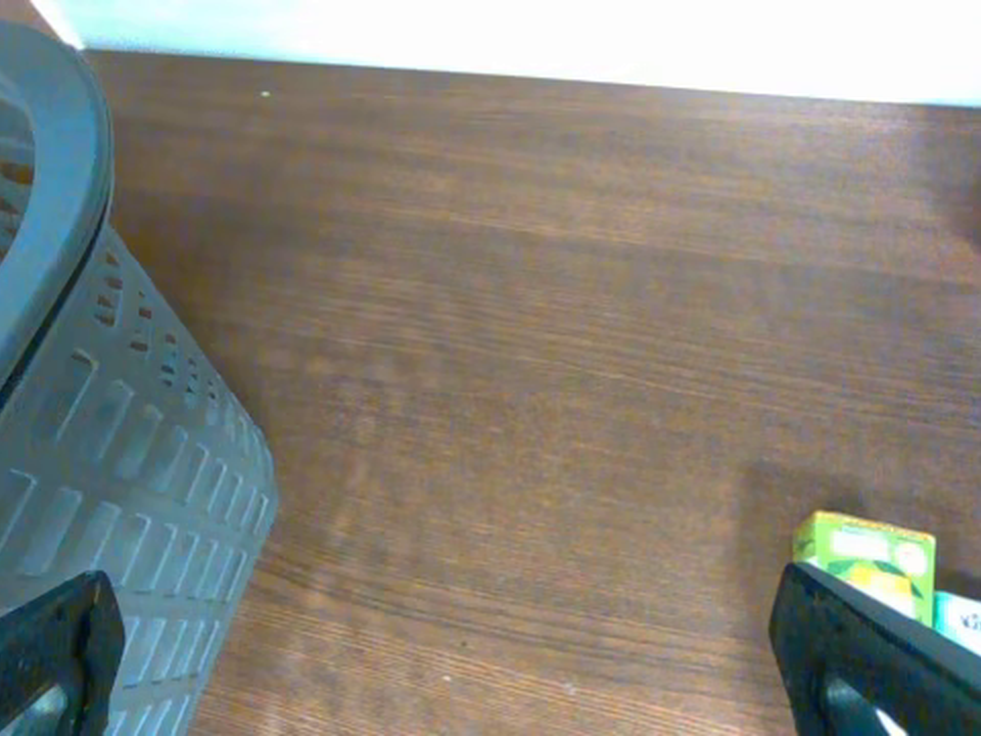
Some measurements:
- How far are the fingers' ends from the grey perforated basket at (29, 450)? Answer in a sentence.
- The fingertips are 13.7 centimetres from the grey perforated basket.
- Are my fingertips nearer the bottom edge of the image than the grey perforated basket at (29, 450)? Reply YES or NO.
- YES.
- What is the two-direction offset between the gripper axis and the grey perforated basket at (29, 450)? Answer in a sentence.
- Aligning the claw with the grey perforated basket at (29, 450) in the tool frame takes 11.1 centimetres to the left and 2.4 centimetres down.
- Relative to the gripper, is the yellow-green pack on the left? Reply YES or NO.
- NO.
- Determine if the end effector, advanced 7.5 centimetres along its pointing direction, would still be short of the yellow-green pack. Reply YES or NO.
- YES.
